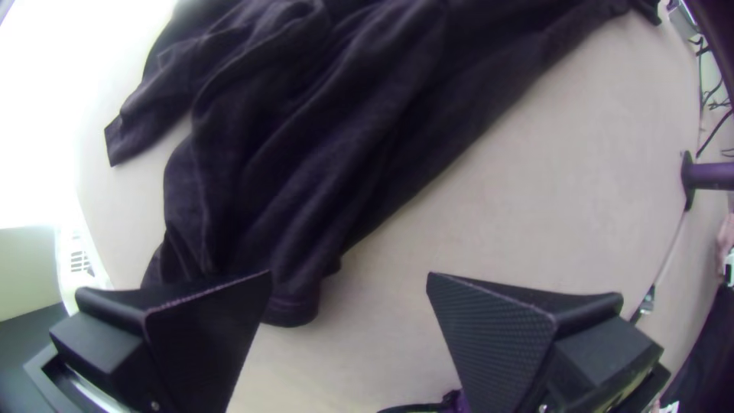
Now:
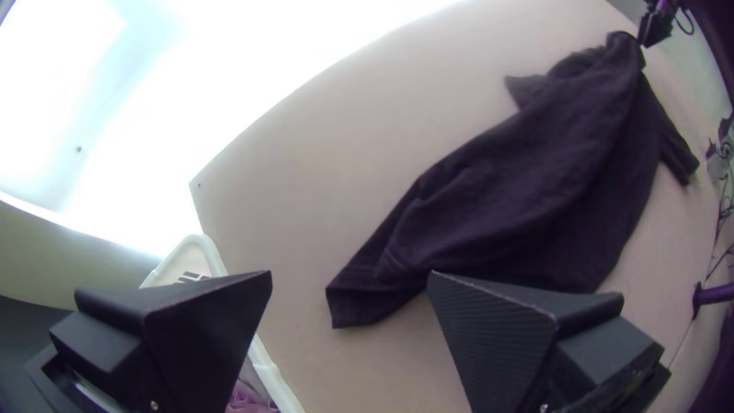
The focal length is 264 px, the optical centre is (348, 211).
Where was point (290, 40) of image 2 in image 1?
out of view
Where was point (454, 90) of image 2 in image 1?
out of view
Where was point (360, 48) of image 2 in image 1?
out of view
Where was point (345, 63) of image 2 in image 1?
out of view
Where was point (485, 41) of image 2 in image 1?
out of view
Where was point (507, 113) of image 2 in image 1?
out of view
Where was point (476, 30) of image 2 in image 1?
out of view
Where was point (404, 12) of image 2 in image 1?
out of view
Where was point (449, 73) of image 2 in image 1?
out of view
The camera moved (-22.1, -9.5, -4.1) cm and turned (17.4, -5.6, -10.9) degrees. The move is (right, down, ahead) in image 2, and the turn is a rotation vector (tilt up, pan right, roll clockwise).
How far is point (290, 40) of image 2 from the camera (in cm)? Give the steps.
Same point in image 1: out of view, so can't triangulate
Depth by eye ≈ 41.8 cm
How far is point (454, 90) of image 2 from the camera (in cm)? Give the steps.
Same point in image 1: out of view, so can't triangulate
Depth by eye ≈ 31.3 cm
